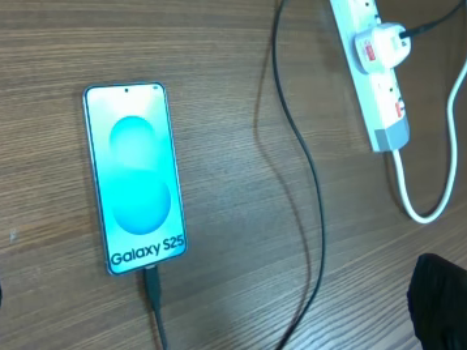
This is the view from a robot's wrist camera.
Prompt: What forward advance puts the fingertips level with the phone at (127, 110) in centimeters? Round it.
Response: 24

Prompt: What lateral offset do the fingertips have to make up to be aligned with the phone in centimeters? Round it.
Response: left: 6

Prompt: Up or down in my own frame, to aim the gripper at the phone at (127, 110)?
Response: down

